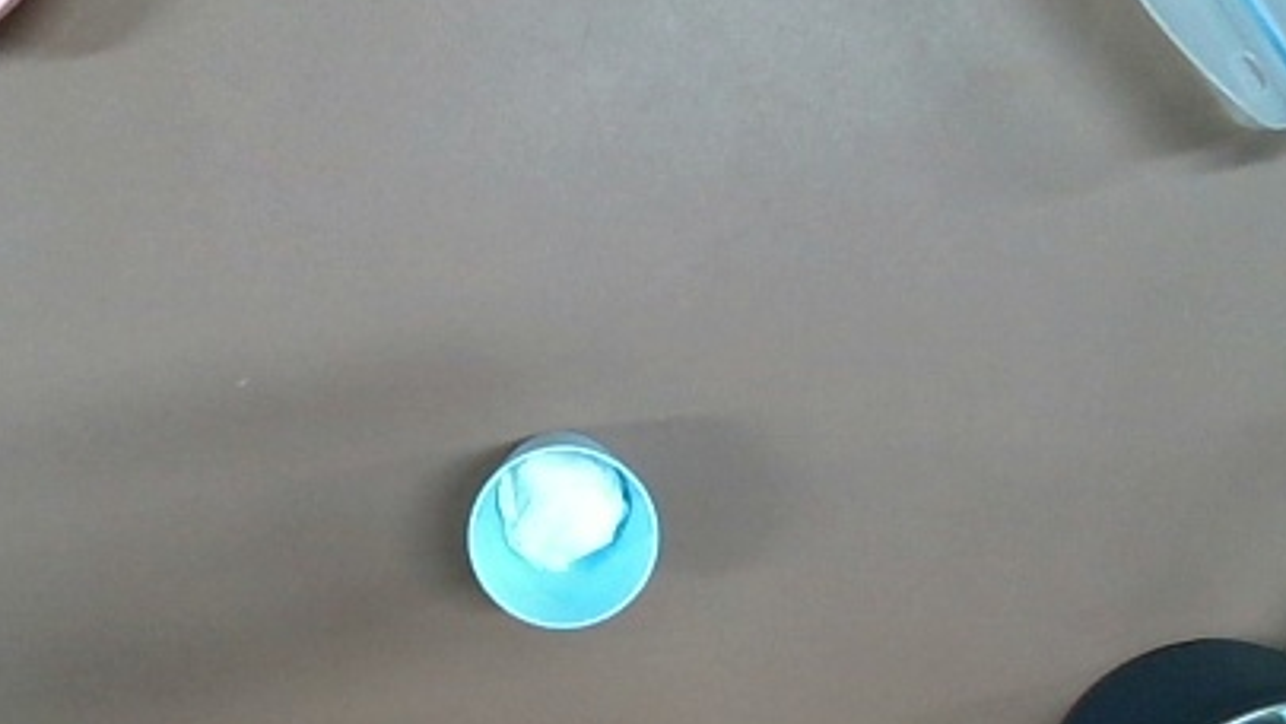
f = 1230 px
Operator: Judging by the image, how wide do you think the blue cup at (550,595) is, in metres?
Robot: 0.084 m
